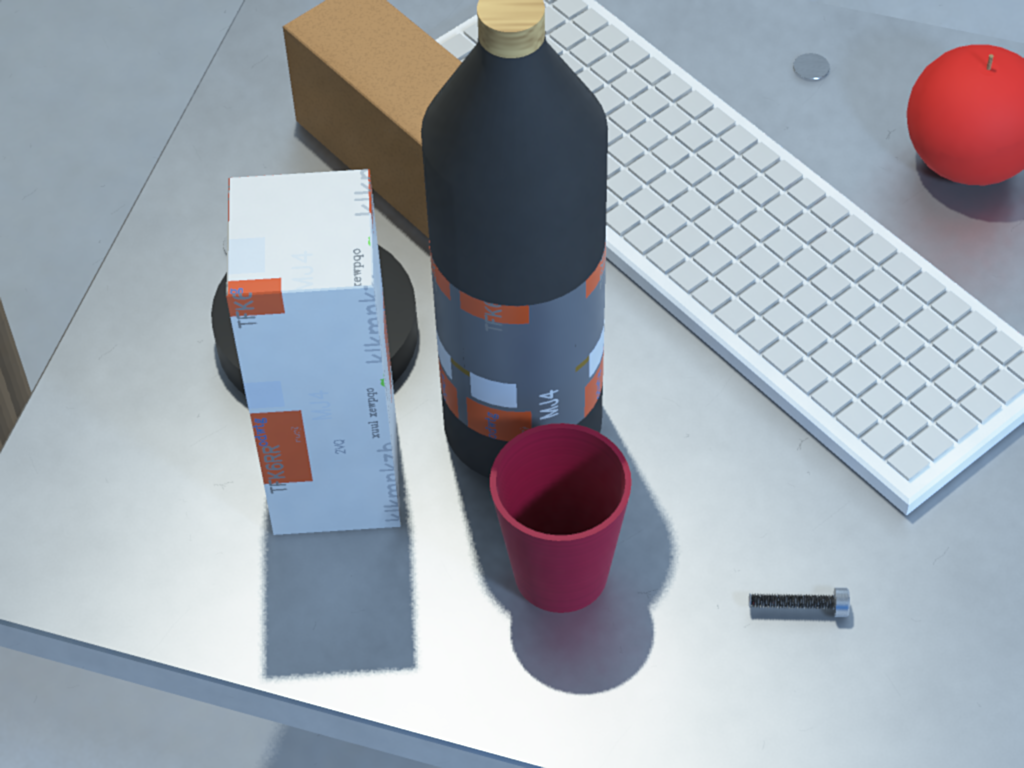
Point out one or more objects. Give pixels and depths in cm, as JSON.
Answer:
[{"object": "box", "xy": [314, 348], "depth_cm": 106.1}, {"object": "keyboard", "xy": [787, 271], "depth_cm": 126.8}]

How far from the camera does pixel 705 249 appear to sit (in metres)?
1.279

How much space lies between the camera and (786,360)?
1.231 meters

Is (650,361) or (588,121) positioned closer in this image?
(588,121)

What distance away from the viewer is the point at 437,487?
1.206 meters

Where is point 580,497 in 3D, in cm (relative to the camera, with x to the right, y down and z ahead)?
(3.6, 5.9, 115.7)

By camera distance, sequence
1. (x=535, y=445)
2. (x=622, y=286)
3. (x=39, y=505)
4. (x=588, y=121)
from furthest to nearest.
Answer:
(x=622, y=286)
(x=39, y=505)
(x=535, y=445)
(x=588, y=121)

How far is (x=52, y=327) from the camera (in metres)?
2.261

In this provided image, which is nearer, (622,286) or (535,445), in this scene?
(535,445)

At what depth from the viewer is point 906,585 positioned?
116.3 centimetres

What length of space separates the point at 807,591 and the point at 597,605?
11.0 centimetres

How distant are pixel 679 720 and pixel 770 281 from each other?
27.7cm

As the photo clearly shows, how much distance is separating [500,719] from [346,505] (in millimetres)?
142

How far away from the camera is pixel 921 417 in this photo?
3.957 ft

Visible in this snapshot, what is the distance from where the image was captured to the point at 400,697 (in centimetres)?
113.0

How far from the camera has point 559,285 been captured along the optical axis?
107.7cm

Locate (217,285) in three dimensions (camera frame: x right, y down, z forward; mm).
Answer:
(-171, -57, 1293)

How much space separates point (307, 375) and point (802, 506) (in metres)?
0.288
